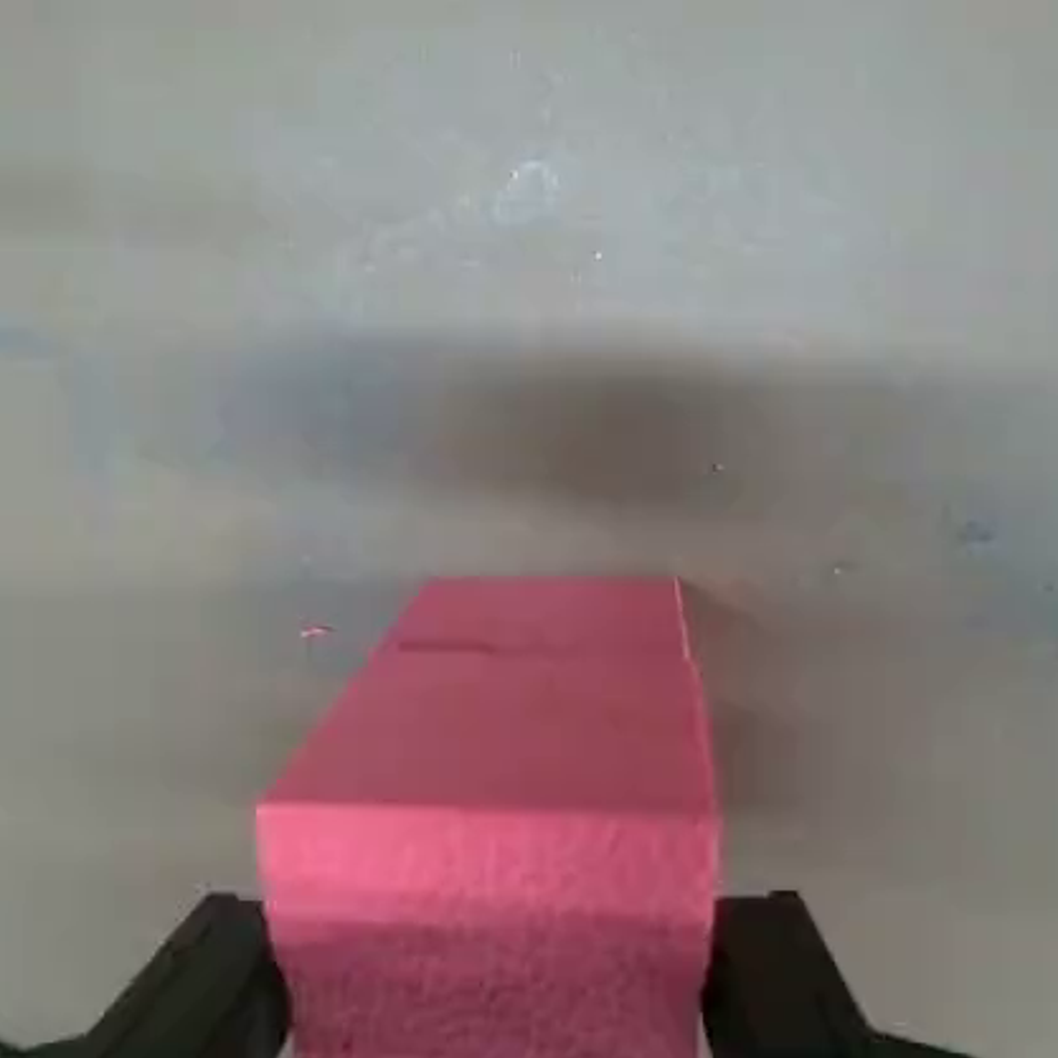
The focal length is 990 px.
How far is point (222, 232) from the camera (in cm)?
22.2
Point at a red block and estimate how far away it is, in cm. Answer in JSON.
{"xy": [490, 835], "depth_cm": 11.8}
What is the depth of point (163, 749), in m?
0.261
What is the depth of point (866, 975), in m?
0.268
